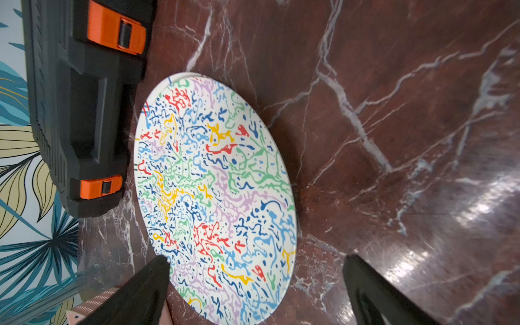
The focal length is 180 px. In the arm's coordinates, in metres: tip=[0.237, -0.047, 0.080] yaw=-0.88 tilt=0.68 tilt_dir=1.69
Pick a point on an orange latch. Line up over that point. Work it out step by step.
Orange latch: at (114, 31)
Spot straight below the gripper: (294, 225)
Offset right in the picture ≈ -0.208 m
Offset up in the picture ≈ 0.172 m
Picture right, in the arm's axes = (cos(yaw), sin(yaw)) = (cos(-0.88), sin(-0.88)) = (0.637, -0.771)
Picture up, in the arm's axes = (-sin(yaw), cos(yaw)) = (0.771, 0.637)
Move = offset right × picture right + offset up × picture up = -0.208 × (0.637, -0.771) + 0.172 × (0.771, 0.637) = (0.000, 0.270) m
Goal = tip + move = (0.237, -0.047) + (0.000, 0.270) = (0.237, 0.223) m
Distance to move = √(0.000² + 0.270²) = 0.270 m
Lined up before the move (within 0.02 m)? 0.270 ≥ 0.02, so no
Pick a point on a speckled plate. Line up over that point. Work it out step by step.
Speckled plate: at (214, 185)
Spot straight below the gripper: (294, 225)
Offset right in the picture ≈ -0.096 m
Offset up in the picture ≈ 0.012 m
Picture right, in the arm's axes = (cos(yaw), sin(yaw)) = (cos(-0.88), sin(-0.88)) = (0.637, -0.771)
Picture up, in the arm's axes = (-sin(yaw), cos(yaw)) = (0.771, 0.637)
Move = offset right × picture right + offset up × picture up = -0.096 × (0.637, -0.771) + 0.012 × (0.771, 0.637) = (-0.052, 0.082) m
Goal = tip + move = (0.237, -0.047) + (-0.052, 0.082) = (0.185, 0.035) m
Distance to move = √((-0.052)² + 0.082²) = 0.097 m
Lined up before the move (within 0.02 m)? 0.097 ≥ 0.02, so no
